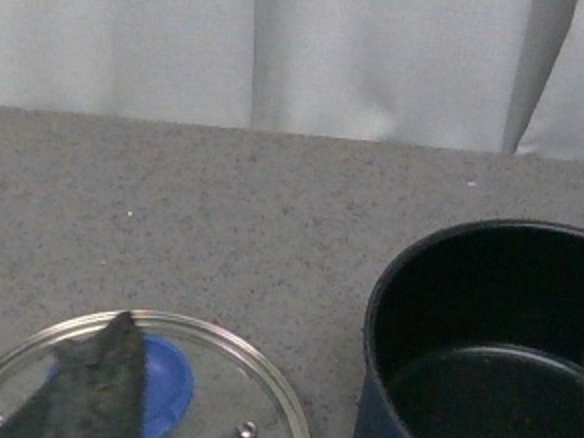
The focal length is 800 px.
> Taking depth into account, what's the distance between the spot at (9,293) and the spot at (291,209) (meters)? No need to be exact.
I get 0.18 meters.
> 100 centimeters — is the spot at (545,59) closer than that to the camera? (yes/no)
Yes.
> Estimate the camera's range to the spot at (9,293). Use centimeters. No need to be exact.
Around 45 centimeters.
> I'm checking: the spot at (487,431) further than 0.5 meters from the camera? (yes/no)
No.
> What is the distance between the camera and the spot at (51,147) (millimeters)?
About 559 millimeters.
